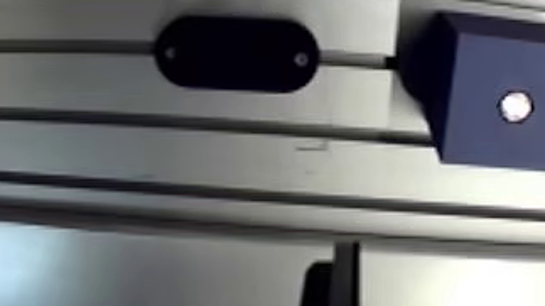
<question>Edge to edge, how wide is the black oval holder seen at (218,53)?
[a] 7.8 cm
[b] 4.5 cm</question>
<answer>b</answer>
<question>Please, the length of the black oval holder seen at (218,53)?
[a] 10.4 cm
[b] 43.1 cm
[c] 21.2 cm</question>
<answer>a</answer>
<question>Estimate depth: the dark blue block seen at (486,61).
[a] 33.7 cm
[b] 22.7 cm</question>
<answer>a</answer>
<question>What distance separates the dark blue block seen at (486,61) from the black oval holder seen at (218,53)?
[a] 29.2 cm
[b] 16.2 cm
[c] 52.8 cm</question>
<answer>b</answer>
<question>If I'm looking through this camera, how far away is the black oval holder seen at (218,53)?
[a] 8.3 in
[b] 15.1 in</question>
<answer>b</answer>
